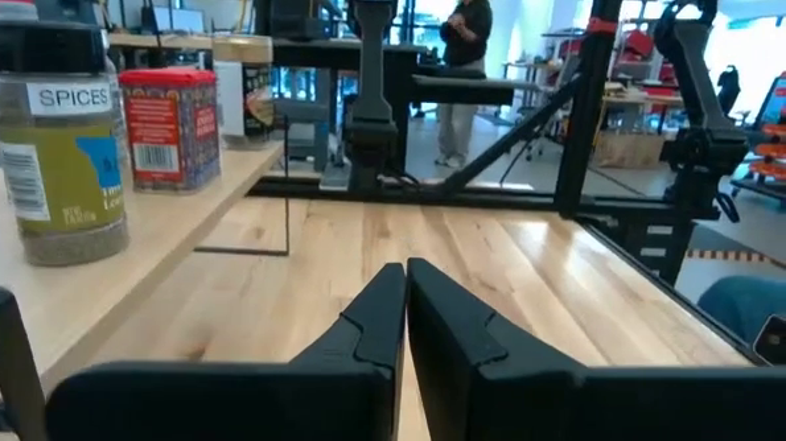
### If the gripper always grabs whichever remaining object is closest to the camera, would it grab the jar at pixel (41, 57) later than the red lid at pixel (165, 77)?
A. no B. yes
A

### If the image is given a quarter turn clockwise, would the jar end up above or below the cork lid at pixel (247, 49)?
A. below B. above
B

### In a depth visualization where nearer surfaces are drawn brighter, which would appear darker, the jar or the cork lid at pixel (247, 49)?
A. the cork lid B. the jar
A

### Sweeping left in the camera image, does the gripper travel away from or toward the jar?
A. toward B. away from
A

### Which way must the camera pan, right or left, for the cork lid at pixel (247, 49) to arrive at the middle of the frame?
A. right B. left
B

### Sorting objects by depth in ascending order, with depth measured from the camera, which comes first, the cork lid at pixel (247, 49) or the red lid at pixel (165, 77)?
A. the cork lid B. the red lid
B

